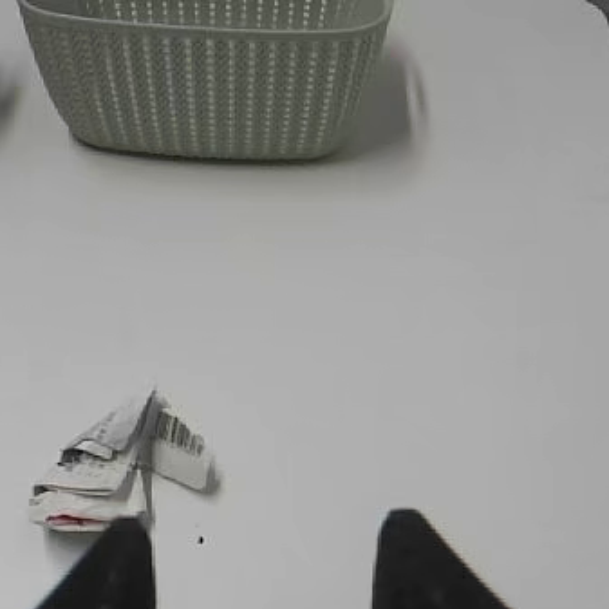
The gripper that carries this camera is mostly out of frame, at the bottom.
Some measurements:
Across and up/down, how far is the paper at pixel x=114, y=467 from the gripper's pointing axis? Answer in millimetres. left 60 millimetres, then down 103 millimetres
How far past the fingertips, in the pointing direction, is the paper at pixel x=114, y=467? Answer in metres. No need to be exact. ~0.22 metres
